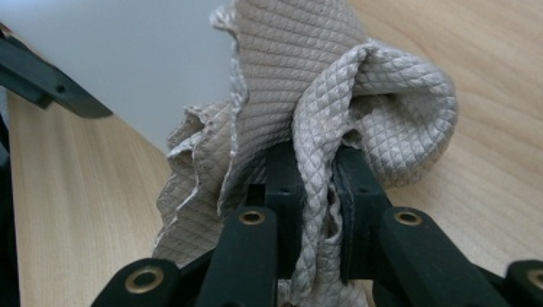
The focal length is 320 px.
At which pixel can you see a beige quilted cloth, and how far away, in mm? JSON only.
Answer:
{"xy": [382, 97], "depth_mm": 106}

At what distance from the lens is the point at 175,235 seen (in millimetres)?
104

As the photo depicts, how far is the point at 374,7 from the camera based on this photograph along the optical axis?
196mm

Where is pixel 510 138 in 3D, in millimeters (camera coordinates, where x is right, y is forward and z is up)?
(105, 134, 7)

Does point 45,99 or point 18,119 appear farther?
point 18,119

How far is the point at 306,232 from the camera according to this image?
0.264 feet

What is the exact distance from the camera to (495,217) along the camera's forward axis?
122 millimetres

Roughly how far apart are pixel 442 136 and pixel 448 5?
0.418ft

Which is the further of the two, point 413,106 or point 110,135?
point 110,135

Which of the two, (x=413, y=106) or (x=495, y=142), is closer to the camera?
(x=413, y=106)

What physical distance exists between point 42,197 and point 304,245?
0.208 meters

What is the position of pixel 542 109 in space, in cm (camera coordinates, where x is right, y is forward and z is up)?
(12.1, 13.5, 2.0)

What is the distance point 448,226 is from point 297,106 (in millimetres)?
84

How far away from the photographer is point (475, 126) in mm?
141

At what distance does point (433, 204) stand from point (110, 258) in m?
0.165

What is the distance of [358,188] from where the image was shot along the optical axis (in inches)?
3.02

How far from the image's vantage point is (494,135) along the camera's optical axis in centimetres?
13.7

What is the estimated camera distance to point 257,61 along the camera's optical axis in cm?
8.1
